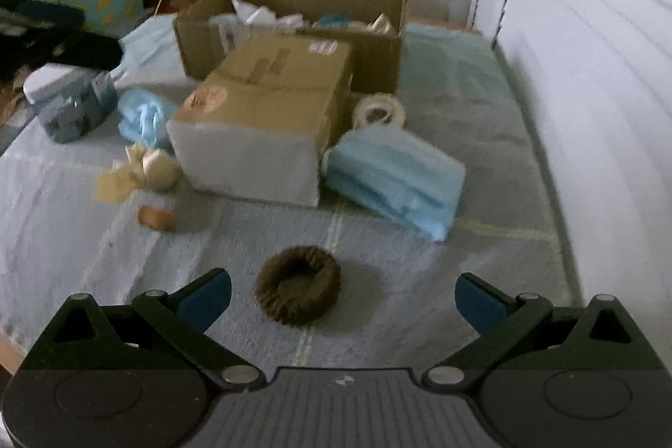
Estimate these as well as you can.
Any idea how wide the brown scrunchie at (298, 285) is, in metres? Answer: Close to 0.045m.
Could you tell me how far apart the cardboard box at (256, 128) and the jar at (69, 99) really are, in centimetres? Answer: About 23.3cm.
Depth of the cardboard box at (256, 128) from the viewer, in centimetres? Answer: The cardboard box at (256, 128) sits about 18.2cm away.
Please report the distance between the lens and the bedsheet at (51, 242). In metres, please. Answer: Close to 0.190m.
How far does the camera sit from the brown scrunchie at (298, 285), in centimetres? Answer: About 17.9cm.
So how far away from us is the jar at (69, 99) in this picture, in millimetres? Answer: It's about 246mm away.
